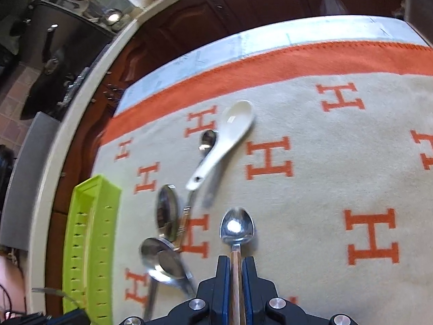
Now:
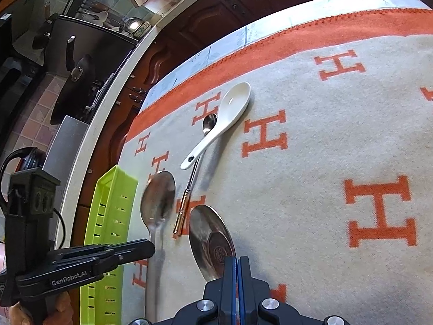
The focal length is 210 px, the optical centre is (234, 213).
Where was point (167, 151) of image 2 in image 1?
[157, 162]
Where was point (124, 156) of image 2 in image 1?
[101, 161]
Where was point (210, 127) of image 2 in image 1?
[210, 144]
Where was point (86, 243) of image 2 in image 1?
[66, 254]
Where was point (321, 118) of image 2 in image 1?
[323, 150]
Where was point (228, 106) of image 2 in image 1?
[229, 124]
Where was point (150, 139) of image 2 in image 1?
[133, 146]
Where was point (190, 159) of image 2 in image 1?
[196, 180]
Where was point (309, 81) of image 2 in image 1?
[312, 110]
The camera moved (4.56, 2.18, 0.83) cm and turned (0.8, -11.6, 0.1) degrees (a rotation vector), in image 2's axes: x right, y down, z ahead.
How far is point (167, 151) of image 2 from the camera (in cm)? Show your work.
Match in image 1: (157, 162)
Lens distortion: too large to triangulate
Depth by eye ≈ 28.3 cm
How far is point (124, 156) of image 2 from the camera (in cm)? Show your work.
Match in image 1: (101, 161)
Lens distortion: too large to triangulate
Depth by eye ≈ 41.1 cm
